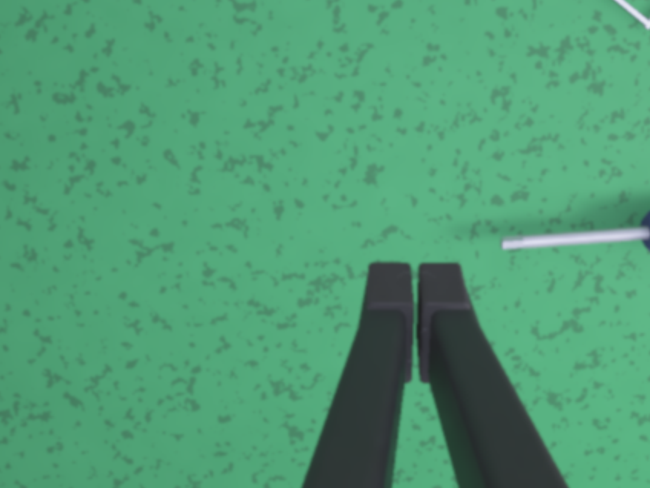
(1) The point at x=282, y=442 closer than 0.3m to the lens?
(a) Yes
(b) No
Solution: (b)
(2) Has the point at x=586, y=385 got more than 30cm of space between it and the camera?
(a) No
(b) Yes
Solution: (b)
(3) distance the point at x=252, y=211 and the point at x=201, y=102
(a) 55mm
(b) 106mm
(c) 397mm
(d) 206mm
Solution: (a)
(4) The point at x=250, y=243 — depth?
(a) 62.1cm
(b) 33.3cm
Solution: (b)
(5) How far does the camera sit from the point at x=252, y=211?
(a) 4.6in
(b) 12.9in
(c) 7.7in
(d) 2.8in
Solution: (b)
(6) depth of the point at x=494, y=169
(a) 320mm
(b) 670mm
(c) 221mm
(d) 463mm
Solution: (a)
